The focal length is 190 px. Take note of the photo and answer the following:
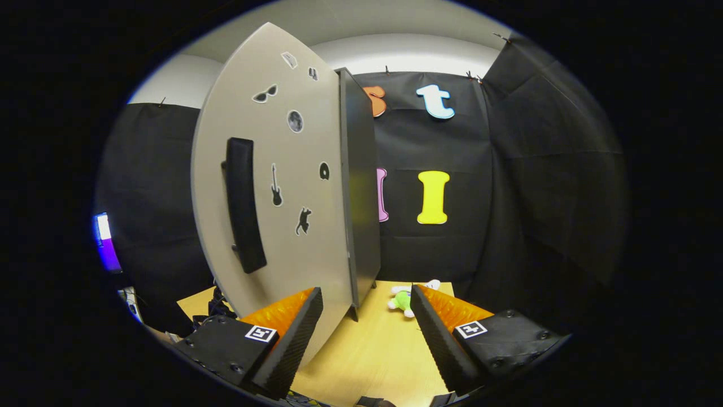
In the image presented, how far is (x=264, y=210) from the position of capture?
189 millimetres

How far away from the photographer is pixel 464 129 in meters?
0.744

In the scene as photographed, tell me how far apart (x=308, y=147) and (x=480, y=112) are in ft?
3.182

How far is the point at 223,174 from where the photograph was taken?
5.19 inches

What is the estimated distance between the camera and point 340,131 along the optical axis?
1.310 ft

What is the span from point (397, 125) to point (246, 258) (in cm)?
89.5

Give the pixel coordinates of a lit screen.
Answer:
(104, 243)

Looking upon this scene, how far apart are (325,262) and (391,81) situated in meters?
1.064

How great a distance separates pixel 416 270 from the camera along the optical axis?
0.921m

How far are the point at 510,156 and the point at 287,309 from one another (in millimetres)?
918

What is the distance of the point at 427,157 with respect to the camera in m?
0.811

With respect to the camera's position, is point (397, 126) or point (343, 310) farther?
point (397, 126)

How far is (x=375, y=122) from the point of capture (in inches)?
32.34

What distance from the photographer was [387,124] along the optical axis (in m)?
0.814

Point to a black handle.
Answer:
[244,212]

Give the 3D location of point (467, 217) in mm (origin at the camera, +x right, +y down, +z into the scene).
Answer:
(539, 59, 820)

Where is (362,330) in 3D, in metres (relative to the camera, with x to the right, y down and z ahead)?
(-0.001, 0.470, 0.478)

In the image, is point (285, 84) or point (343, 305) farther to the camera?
point (343, 305)

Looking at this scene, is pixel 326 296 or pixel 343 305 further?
pixel 343 305
